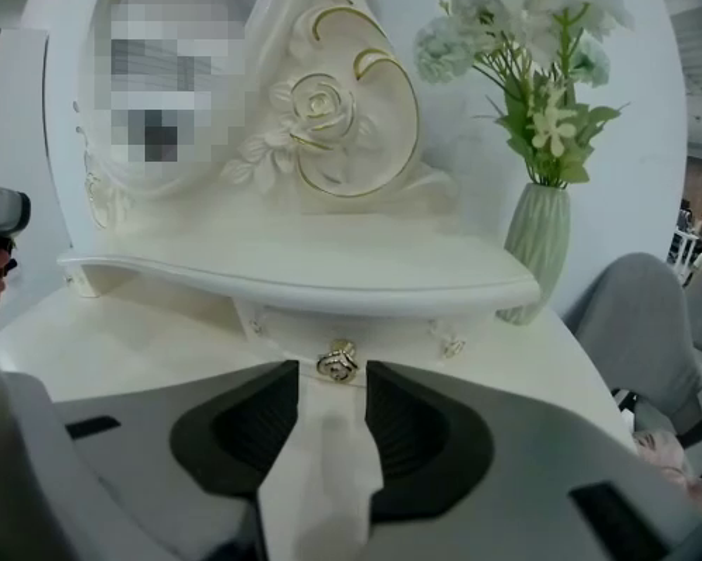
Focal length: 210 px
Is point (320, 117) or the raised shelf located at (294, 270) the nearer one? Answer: That would be the raised shelf located at (294, 270).
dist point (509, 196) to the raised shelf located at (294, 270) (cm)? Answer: My estimate is 19.2cm.
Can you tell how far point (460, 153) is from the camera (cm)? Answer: About 15.8cm from the camera.
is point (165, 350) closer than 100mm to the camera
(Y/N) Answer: N
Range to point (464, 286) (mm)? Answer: Its depth is about 88mm.
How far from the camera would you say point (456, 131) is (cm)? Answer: About 14.7cm from the camera.
